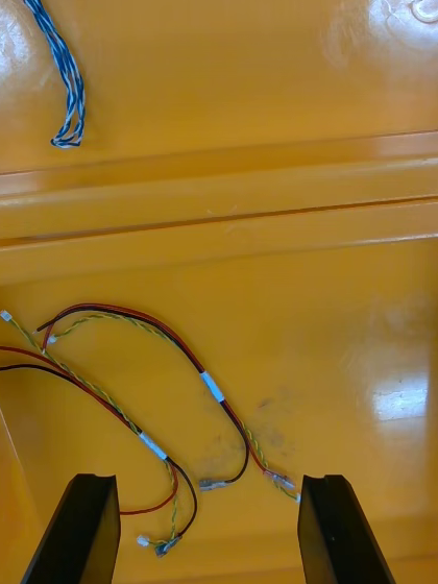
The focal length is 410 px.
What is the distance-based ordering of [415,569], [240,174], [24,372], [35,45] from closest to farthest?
1. [240,174]
2. [35,45]
3. [24,372]
4. [415,569]

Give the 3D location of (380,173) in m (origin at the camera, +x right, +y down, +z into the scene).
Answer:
(0.057, -0.042, 0.145)

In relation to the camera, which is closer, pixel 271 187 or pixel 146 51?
pixel 271 187

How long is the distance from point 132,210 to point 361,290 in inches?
5.61

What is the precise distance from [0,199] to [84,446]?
0.577ft

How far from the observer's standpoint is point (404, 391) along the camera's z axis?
0.258 m

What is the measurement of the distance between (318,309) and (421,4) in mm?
152

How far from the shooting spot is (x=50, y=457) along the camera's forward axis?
262mm

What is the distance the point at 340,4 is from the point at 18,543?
1.147 feet

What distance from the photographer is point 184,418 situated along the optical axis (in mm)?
255

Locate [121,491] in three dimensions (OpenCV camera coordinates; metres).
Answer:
(-0.065, 0.134, 0.274)

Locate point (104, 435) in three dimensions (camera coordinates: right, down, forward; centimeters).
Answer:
(-7.2, 9.0, 25.7)

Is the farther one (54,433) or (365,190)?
(54,433)

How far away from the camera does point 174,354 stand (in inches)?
9.38

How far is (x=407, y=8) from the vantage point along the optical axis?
7.20 inches

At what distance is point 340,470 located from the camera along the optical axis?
0.279 m

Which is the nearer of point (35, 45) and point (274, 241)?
point (274, 241)

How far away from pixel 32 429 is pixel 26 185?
151 millimetres

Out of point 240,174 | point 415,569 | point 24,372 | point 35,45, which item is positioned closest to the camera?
point 240,174

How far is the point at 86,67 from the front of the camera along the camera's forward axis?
18.3 centimetres

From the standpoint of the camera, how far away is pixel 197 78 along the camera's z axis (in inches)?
7.39

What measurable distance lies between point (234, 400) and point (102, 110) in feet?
0.578

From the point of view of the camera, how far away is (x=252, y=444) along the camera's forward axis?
0.870 feet
